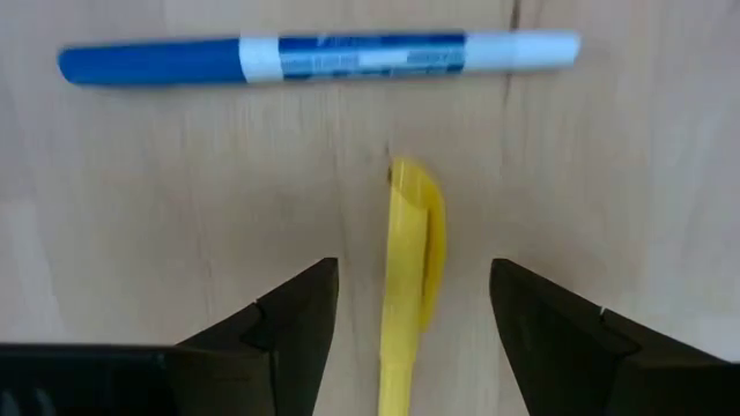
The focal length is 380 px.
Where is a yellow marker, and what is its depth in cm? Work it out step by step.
Position in the image: (412, 250)
Opposite edges: (385, 286), (438, 289)
Apparent size = sqrt((438 - 385)**2 + (289 - 286)**2) = 53 px
True size ~ 1.6 cm
Distance from the camera = focal length * true size / apparent size = 380 * 1.6 / 53 = 11.5 cm
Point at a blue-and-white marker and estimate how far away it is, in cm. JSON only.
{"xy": [318, 58], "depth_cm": 9.3}
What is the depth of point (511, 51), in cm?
9.6
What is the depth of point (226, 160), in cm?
10.5
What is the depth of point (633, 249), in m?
0.114
